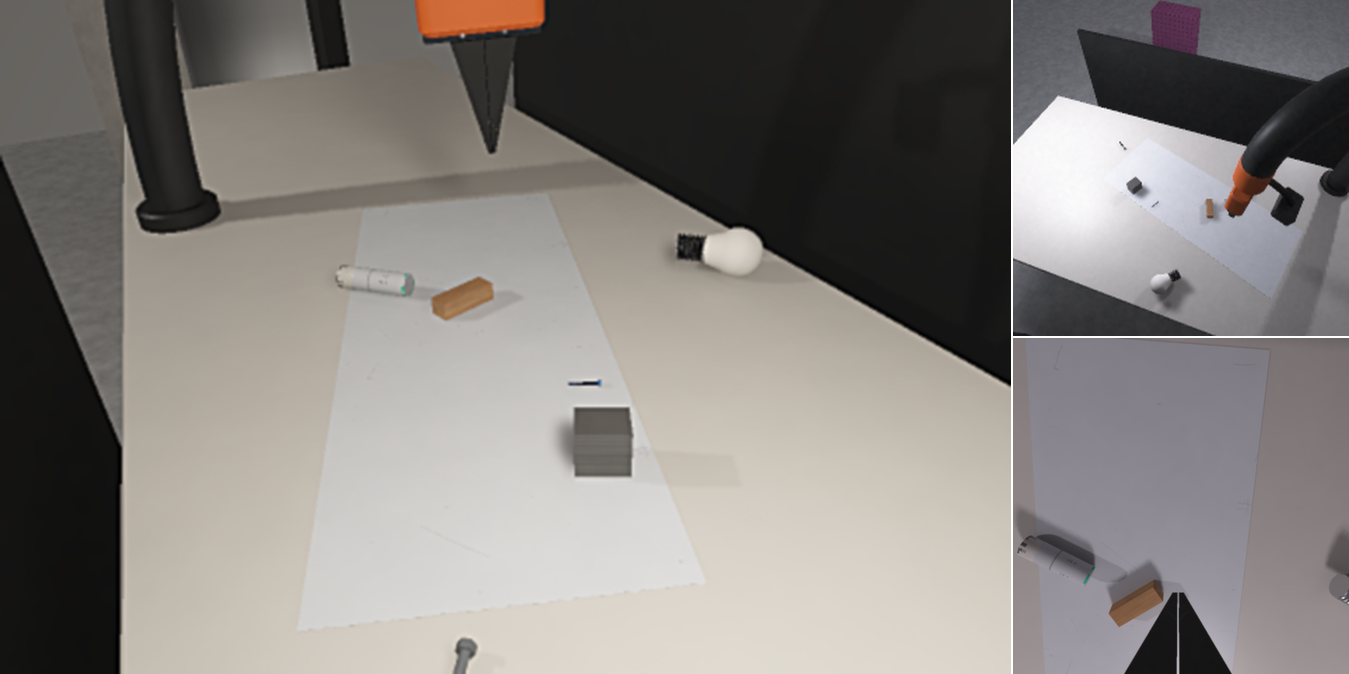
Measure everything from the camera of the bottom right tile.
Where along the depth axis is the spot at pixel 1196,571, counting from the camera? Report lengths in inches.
10.4 in
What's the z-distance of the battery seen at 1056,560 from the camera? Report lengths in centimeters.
23.6 cm
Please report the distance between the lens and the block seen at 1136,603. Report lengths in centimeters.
25.1 cm
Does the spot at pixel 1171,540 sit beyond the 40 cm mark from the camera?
no
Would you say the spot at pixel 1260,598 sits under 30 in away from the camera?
yes
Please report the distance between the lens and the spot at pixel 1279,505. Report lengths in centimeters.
25.2 cm
